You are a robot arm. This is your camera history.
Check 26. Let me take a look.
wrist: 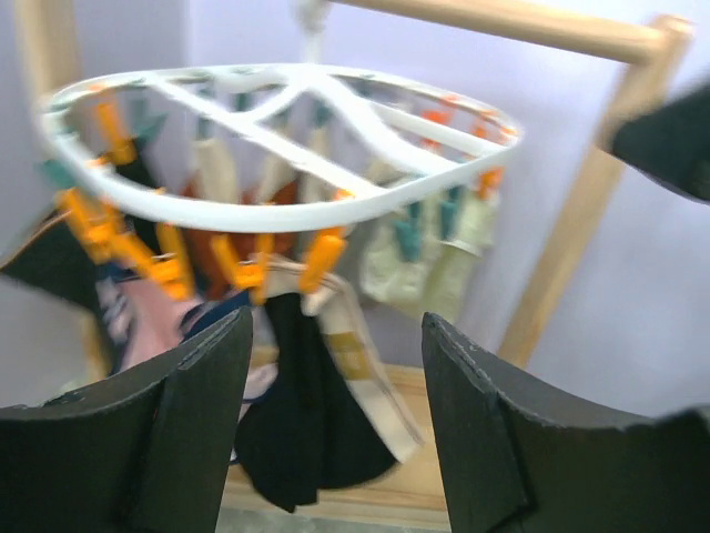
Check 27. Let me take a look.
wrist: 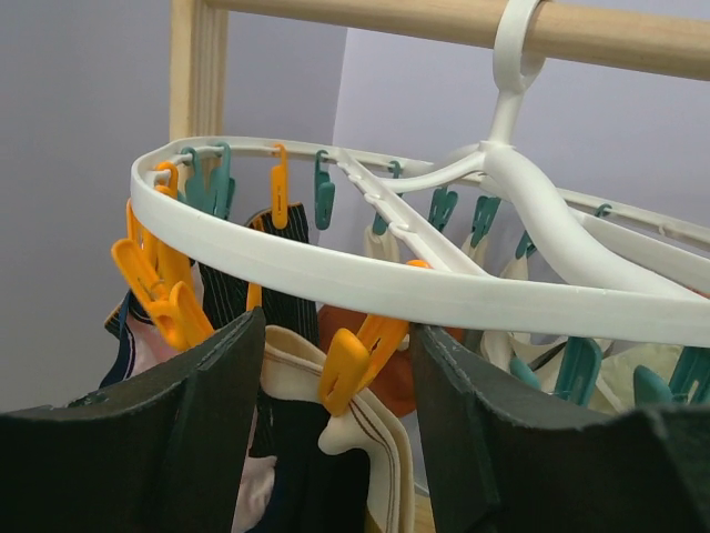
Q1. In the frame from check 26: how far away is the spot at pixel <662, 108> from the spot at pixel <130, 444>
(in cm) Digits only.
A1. 24.4

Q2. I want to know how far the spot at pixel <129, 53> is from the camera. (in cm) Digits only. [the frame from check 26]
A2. 56.5

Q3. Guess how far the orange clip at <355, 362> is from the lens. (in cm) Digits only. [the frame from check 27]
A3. 14.1

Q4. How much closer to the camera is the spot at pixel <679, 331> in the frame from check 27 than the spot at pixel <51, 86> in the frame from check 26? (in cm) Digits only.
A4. 23.7

